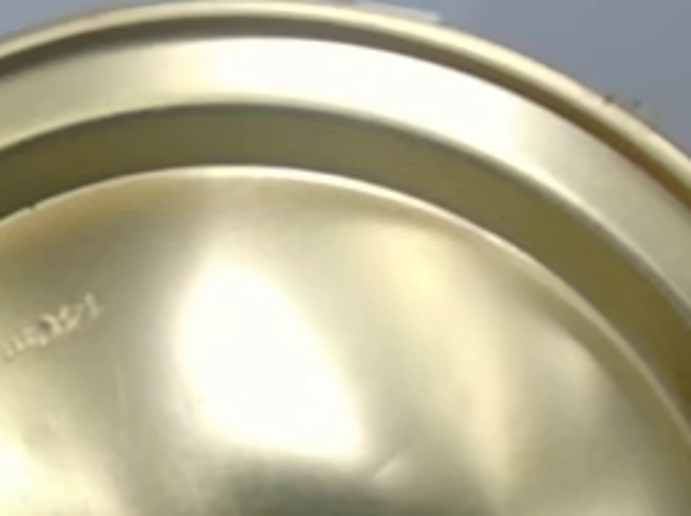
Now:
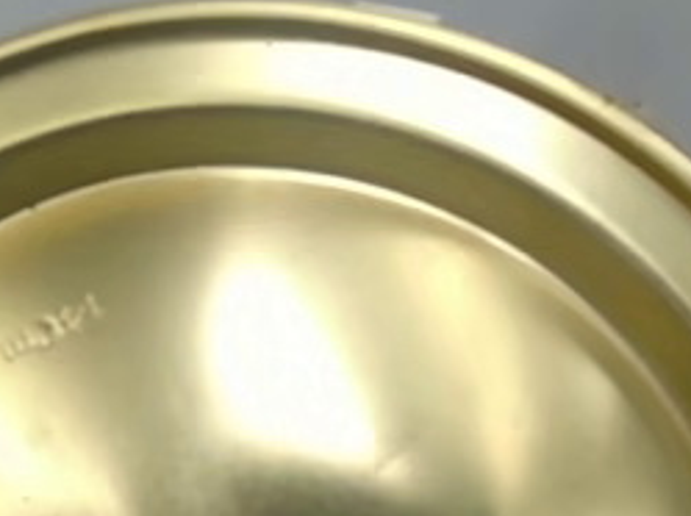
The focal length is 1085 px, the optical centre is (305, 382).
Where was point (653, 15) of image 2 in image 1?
out of view
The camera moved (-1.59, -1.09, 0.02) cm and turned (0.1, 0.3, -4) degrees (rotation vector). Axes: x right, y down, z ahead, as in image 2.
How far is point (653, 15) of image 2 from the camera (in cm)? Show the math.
Same point in image 1: out of view, so can't triangulate
Depth by eye ≈ 44.0 cm
